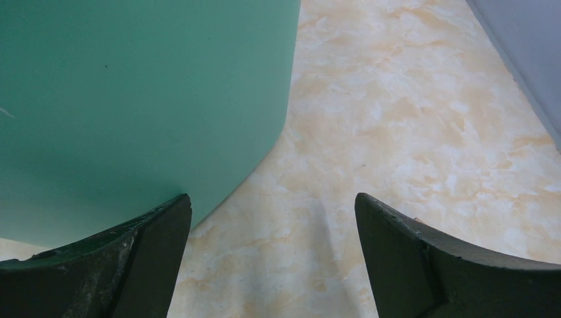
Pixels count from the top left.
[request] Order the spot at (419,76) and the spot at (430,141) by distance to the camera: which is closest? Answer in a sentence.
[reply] When the spot at (419,76) and the spot at (430,141) are compared by distance to the camera, the closer is the spot at (430,141).
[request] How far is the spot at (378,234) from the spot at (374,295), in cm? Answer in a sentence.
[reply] The spot at (374,295) lies at a distance from the spot at (378,234) of about 2.7 centimetres.
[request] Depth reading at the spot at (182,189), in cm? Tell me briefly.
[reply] The depth at the spot at (182,189) is 15.5 centimetres.
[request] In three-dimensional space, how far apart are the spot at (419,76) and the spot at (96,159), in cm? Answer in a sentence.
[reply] The vector from the spot at (419,76) to the spot at (96,159) has a length of 27.7 centimetres.
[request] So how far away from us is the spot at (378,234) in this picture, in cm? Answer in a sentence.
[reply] The range from the camera to the spot at (378,234) is 11.8 centimetres.
